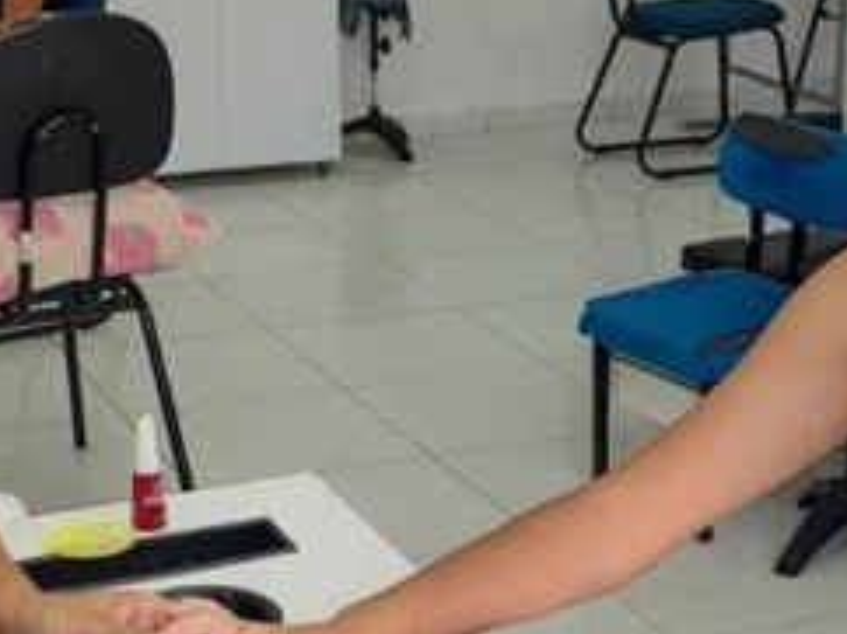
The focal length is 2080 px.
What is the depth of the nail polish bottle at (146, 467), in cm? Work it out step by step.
Edge pixels: (144, 414), (150, 535)
Physical size ≈ 10.5 cm
Size in the image = sqrt((150 - 144)^2 + (535 - 414)^2) = 121 px
Distance from the camera = focal length * physical size / size in the image = 2080 * 10.5 / 121 = 180.5 cm
